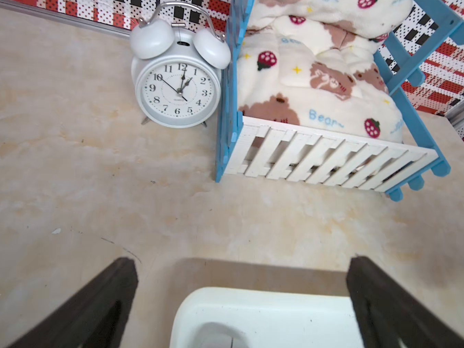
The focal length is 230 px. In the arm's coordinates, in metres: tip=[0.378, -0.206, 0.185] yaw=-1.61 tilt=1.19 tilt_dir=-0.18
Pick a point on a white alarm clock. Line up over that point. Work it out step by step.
White alarm clock: at (179, 58)
Where the gripper would land: (185, 312)
Error right in the picture ~ -0.049 m
Error up in the picture ~ 0.204 m
Picture right, in the arm's axes = (cos(yaw), sin(yaw)) = (cos(-1.61), sin(-1.61)) = (-0.039, -0.999)
Picture up, in the arm's axes = (-sin(yaw), cos(yaw)) = (0.999, -0.039)
Move = error right * picture right + error up * picture up = -0.049 * (-0.039, -0.999) + 0.204 * (0.999, -0.039) = (0.206, 0.041) m
New position = tip + move = (0.378, -0.206) + (0.206, 0.041) = (0.584, -0.165) m
Distance to move = sqrt(0.206**2 + 0.041**2) = 0.210 m
Lined up to begin with (within 0.02 m)? 0.210 >= 0.02, so no
